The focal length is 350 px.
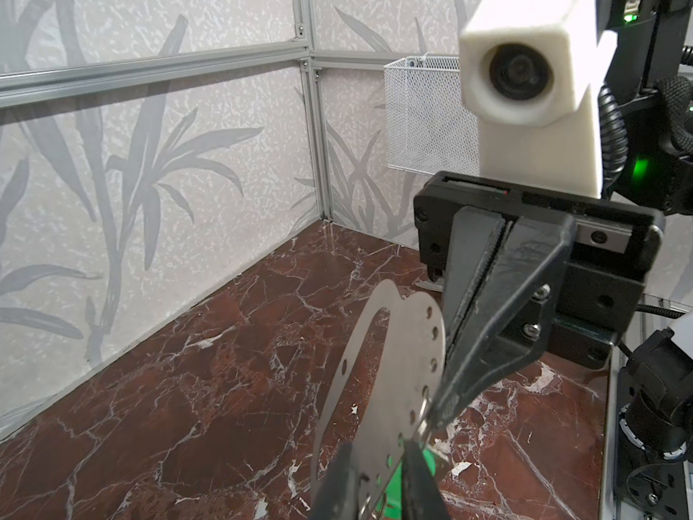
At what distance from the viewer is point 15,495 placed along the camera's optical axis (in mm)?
462

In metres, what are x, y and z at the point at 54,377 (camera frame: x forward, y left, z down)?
(0.597, 0.456, 0.174)

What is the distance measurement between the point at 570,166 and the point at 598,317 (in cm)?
6.4

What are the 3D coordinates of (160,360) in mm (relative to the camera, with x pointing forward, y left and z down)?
(612, 304, 156)

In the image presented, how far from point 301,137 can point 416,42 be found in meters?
0.350

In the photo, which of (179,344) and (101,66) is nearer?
(101,66)

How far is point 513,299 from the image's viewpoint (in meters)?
0.122

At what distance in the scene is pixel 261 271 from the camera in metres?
0.791

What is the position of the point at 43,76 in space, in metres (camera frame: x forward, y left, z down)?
(0.469, 0.369, -0.210)

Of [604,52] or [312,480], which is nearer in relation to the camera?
[604,52]

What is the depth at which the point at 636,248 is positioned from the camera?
0.421ft

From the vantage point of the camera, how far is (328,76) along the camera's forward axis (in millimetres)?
829

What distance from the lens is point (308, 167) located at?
0.947 m

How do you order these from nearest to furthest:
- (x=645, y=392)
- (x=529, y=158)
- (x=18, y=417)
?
(x=529, y=158)
(x=645, y=392)
(x=18, y=417)

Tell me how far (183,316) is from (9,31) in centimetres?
43.7

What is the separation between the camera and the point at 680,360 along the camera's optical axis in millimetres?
344

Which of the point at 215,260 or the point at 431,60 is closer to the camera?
the point at 431,60

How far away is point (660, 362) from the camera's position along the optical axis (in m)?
0.356

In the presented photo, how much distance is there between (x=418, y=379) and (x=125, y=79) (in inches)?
24.08

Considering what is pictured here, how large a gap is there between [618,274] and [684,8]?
0.135 m

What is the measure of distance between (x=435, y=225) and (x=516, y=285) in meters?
0.056

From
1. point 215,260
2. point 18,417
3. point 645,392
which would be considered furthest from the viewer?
point 215,260

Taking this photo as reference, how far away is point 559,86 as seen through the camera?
3.68 inches
